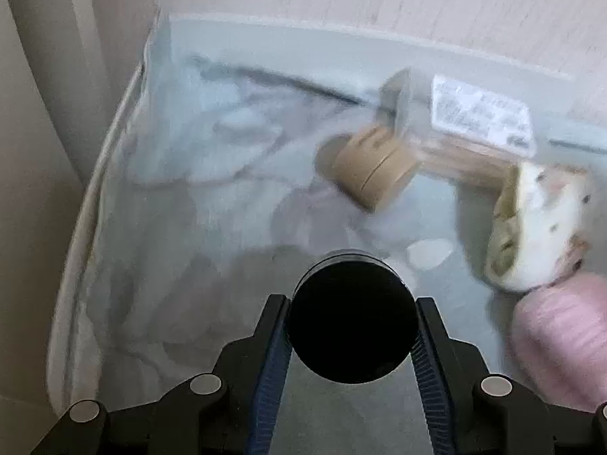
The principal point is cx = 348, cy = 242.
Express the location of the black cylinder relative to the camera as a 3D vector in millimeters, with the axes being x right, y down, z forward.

(1, 26, 112)

